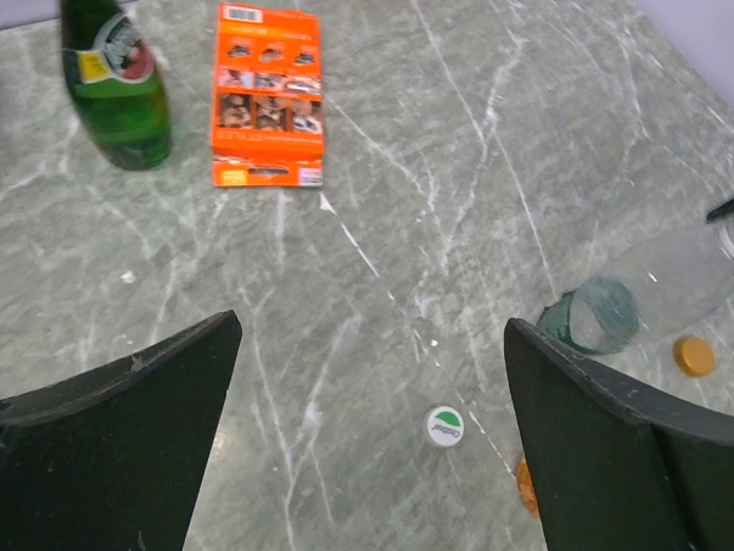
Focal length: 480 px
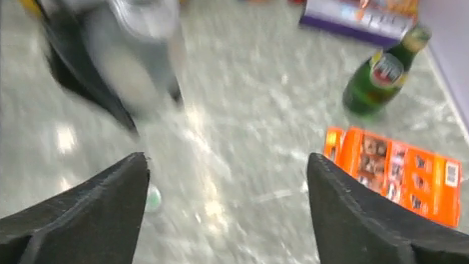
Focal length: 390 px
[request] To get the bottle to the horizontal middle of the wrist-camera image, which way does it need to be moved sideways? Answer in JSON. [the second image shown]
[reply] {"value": "left"}
